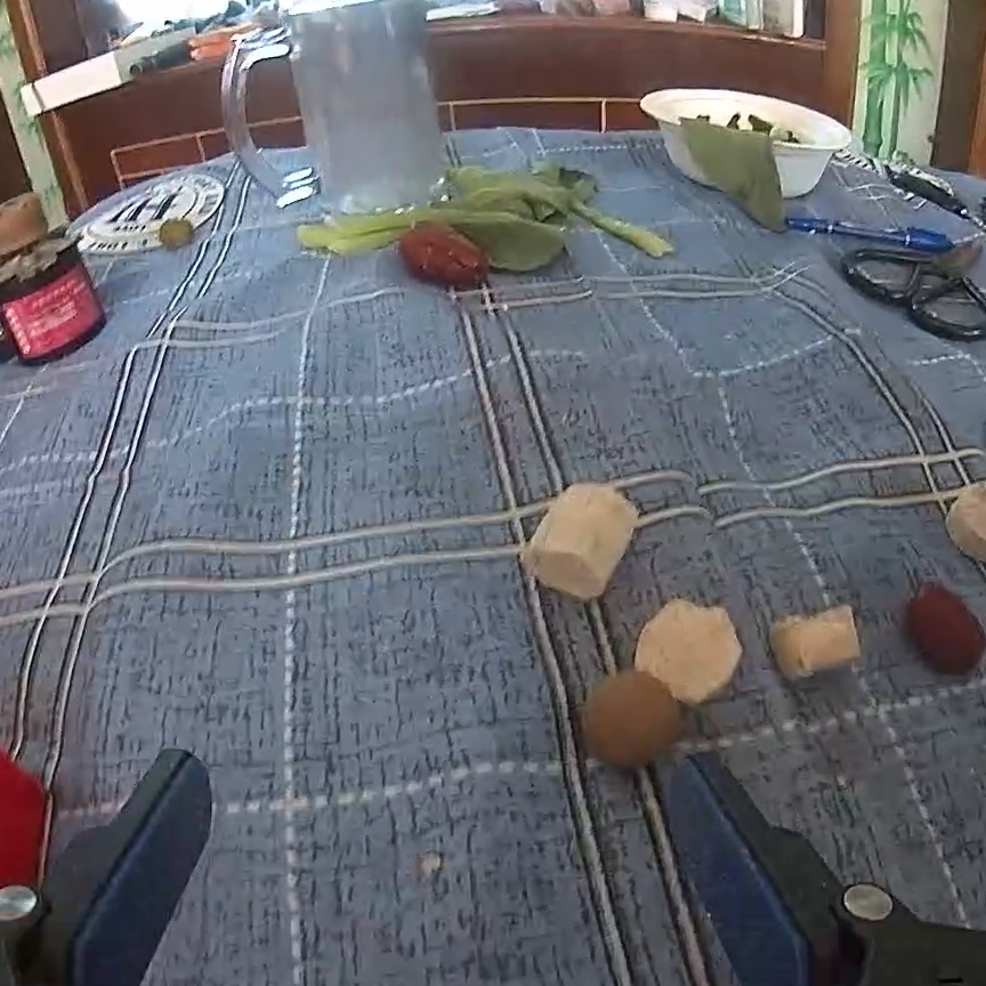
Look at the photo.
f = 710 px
(1) Quick check: the brown ball wider than 5 cm? Yes or no?
Solution: no
(2) how far apart the jug at x=361, y=102 and the blue plaid cloth at x=332, y=507
(in centimetres)
Solution: roughly 25.4 cm
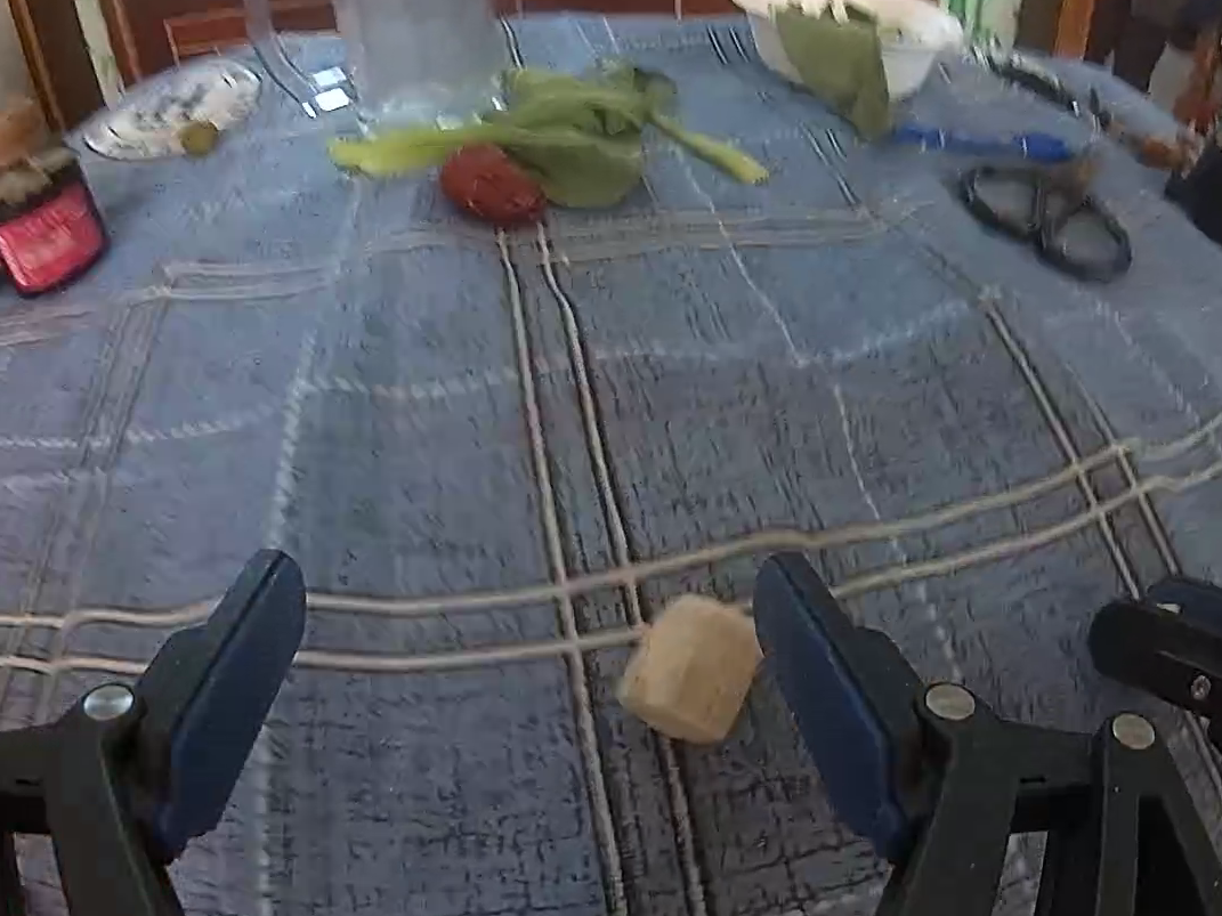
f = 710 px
(3) how far apart the blue checked tablecloth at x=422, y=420 and the white bowl at x=921, y=62
(in centimetres)
Solution: roughly 34.8 cm
